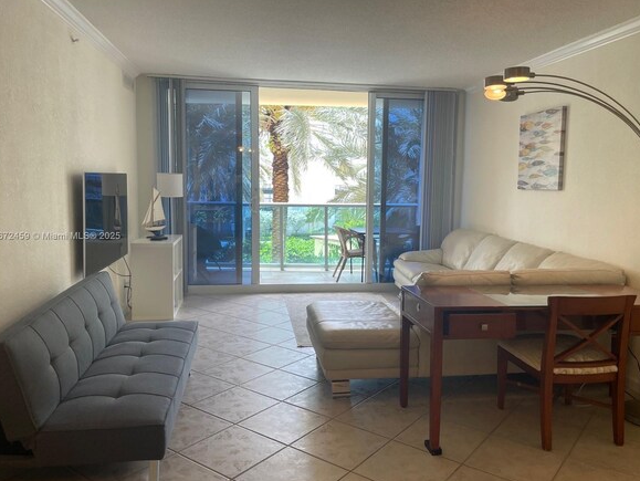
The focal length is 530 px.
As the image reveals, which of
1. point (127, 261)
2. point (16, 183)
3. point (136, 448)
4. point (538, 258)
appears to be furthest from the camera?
point (127, 261)

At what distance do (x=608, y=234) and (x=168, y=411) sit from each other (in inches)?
125

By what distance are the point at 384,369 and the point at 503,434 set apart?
777mm

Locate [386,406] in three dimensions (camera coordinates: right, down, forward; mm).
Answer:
(404, 1007, 3212)

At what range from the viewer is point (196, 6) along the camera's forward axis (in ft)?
11.2

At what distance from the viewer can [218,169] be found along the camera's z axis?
6.11 meters

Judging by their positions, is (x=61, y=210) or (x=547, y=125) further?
(x=547, y=125)

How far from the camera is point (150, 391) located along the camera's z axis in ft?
8.01

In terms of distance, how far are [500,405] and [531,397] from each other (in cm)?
30

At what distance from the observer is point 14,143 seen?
2778mm

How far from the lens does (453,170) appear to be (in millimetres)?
6436

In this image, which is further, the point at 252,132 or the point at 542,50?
the point at 252,132

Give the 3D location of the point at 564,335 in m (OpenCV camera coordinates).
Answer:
(1.45, 0.57, 3.12)

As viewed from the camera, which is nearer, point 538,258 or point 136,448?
point 136,448

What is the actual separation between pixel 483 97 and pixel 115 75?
3822 mm

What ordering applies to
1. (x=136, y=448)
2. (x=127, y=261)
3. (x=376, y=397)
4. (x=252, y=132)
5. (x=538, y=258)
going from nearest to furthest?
(x=136, y=448)
(x=376, y=397)
(x=538, y=258)
(x=127, y=261)
(x=252, y=132)

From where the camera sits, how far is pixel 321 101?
728 centimetres

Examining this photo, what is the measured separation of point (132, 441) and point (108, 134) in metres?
3.20

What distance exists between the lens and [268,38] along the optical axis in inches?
163

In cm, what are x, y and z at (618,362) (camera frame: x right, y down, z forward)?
(154, 63, 269)

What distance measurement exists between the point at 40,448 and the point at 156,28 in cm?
299

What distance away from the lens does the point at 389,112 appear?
629cm

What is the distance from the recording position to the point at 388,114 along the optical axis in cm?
629
